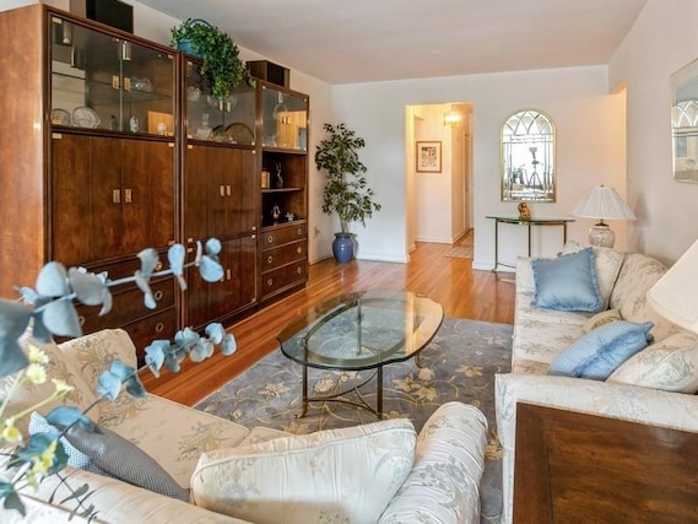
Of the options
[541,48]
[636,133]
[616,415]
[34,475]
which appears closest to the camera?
[34,475]

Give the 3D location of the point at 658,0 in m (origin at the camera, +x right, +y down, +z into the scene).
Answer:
(2.18, -1.84, 3.36)

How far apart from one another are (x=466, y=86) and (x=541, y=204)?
1.87 meters

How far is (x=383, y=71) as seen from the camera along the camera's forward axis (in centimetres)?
636

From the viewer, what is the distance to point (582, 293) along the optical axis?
10.0 feet

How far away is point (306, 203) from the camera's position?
544 cm

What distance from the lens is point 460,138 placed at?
31.9ft

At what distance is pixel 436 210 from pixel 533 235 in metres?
3.03

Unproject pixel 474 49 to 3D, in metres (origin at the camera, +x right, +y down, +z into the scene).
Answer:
(1.34, -2.27, 5.17)

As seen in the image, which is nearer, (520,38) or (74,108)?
(74,108)

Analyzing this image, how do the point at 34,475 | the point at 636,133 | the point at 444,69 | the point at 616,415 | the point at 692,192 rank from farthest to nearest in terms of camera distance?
the point at 444,69 > the point at 636,133 > the point at 692,192 > the point at 616,415 > the point at 34,475

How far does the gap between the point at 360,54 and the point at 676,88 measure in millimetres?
3419

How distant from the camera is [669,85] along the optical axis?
3.06 metres

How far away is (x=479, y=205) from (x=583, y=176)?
1343 millimetres

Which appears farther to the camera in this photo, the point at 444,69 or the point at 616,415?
the point at 444,69

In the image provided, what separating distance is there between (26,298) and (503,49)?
5.54 metres

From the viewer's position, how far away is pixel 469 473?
1.09 m

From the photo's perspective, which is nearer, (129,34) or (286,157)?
(129,34)

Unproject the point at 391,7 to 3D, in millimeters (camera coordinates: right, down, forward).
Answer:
(346, -2033, 3889)

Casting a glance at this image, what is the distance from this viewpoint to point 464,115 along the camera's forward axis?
30.5 ft

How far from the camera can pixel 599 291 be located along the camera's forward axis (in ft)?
10.3

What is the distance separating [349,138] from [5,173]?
16.6 ft

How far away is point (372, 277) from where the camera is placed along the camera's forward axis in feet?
20.3
